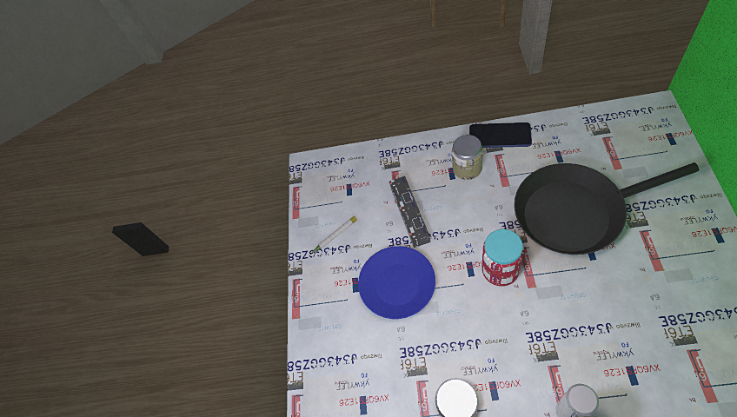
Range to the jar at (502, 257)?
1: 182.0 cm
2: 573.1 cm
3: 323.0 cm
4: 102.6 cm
4
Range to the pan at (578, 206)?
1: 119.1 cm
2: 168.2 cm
1
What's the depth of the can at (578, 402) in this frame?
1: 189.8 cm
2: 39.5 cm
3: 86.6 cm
3
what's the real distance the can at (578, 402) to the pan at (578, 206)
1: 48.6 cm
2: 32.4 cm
1
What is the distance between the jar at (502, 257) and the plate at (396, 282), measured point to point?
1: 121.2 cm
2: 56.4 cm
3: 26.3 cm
3
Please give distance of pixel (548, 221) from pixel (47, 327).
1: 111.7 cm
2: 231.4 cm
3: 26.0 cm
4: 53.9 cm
2
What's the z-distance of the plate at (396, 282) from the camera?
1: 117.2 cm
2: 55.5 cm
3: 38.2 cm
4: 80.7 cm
1
